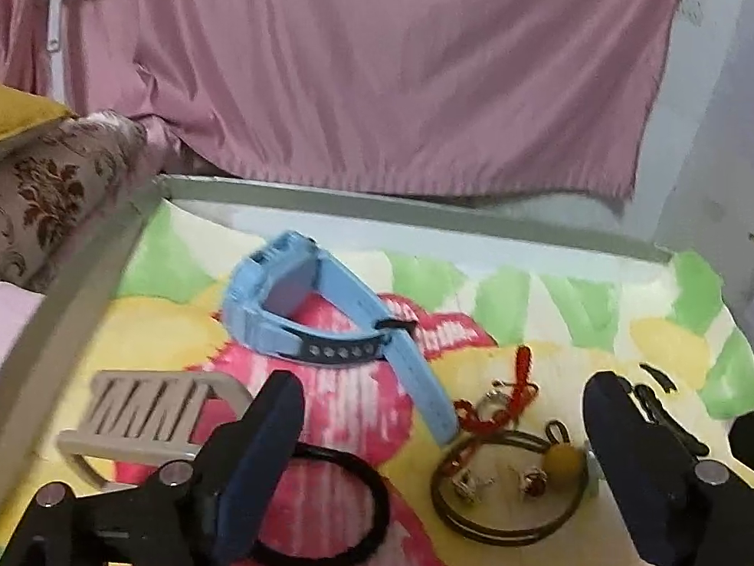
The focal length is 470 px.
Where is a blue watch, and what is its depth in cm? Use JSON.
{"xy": [291, 267], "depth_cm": 18.8}
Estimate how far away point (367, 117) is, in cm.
107.7
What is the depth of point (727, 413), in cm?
21.7
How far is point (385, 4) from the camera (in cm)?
93.1
